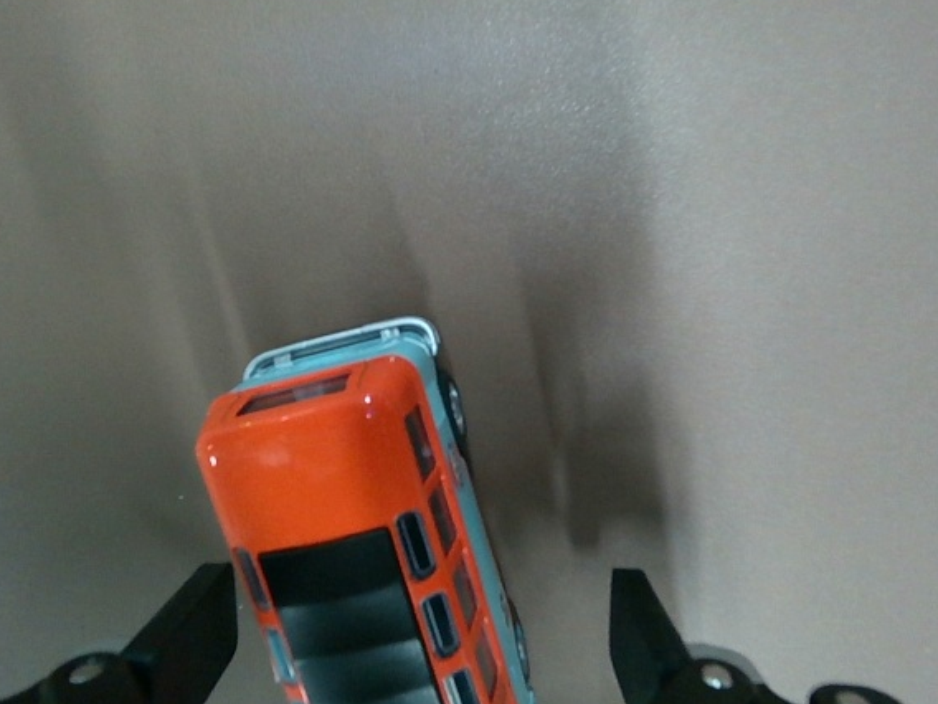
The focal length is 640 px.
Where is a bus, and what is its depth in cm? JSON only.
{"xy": [332, 460], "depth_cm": 11.8}
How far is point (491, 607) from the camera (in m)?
0.145
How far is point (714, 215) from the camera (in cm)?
15.2
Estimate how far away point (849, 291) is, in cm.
15.4
